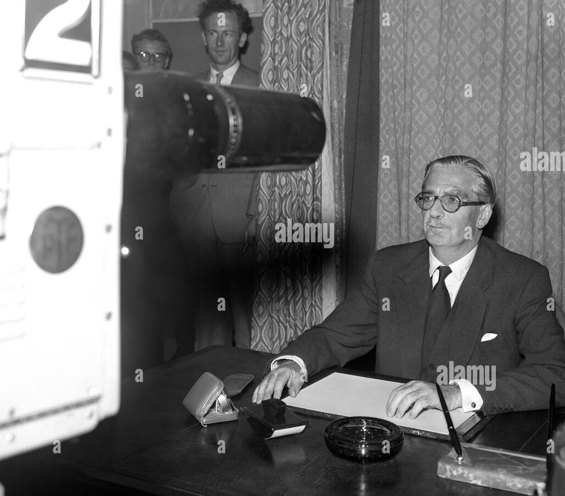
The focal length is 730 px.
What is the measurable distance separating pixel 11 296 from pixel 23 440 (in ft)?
0.56

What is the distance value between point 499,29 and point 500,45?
0.07 m

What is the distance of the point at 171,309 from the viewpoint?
3.88 metres

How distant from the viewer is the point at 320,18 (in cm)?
378

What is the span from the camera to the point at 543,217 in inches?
135

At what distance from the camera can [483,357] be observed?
2220 millimetres

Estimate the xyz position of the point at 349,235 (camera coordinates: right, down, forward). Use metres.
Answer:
(0.36, -0.07, 3.91)

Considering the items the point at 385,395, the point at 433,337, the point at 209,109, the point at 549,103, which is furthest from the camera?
the point at 549,103

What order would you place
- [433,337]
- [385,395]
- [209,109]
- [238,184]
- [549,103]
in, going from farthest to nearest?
[238,184] → [549,103] → [433,337] → [385,395] → [209,109]

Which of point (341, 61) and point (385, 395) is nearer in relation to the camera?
point (385, 395)

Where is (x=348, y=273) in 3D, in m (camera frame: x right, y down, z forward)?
(0.36, 0.14, 3.95)

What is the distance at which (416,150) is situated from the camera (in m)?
3.68

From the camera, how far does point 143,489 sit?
4.54ft

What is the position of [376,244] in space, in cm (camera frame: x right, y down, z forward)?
(49, -2, 385)

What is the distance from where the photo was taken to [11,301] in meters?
0.80

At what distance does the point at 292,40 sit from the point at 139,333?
1699 mm

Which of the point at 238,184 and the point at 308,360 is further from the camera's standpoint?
the point at 238,184

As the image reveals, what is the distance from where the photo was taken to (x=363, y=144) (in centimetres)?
380

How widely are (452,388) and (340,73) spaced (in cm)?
241

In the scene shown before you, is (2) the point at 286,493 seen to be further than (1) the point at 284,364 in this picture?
No

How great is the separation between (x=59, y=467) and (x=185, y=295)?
2416 mm

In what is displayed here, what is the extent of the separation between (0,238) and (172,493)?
29.5 inches

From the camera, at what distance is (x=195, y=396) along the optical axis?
1.73 m
